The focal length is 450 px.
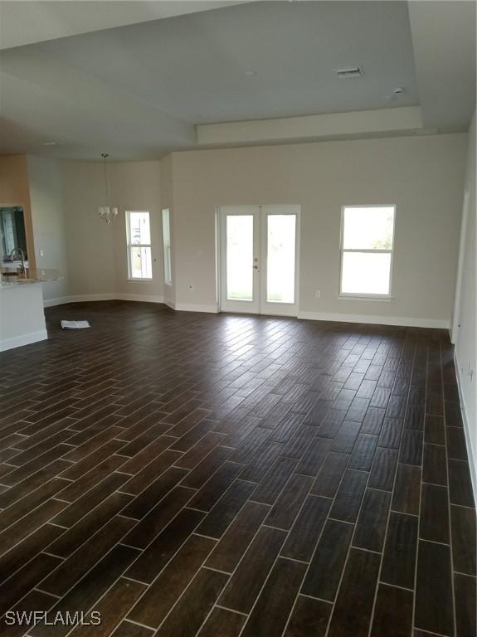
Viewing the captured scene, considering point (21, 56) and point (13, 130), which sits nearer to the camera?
point (21, 56)

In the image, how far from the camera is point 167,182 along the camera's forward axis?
8633 mm

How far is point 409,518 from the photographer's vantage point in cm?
246

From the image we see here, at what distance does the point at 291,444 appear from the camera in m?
3.31

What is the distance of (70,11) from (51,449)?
2989 millimetres

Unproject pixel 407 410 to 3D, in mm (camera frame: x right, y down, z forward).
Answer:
(1493, 809, 3936)

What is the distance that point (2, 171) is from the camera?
27.7ft

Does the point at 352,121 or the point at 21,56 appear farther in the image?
the point at 352,121

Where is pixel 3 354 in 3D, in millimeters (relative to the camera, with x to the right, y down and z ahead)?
(-2996, 461, 5691)

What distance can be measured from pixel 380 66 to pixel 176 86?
2386 millimetres

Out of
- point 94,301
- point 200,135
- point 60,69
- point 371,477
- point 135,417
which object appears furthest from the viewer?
point 94,301

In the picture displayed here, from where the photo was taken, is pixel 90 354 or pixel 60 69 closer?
pixel 60 69

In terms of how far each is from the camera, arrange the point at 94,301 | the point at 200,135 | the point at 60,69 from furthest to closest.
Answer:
the point at 94,301, the point at 200,135, the point at 60,69

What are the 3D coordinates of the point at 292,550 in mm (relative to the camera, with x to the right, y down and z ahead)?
(270, 1162, 2234)

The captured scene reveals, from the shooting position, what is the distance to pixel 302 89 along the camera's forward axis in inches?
219

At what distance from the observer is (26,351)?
5852mm

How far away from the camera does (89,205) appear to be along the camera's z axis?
9.59 meters

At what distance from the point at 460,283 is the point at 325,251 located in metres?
2.44

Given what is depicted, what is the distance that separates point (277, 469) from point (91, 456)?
131cm

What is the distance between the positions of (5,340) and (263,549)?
16.1 ft

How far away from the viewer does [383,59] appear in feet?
15.0

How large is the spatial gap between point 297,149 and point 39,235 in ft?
16.9

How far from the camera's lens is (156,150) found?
8.07 metres
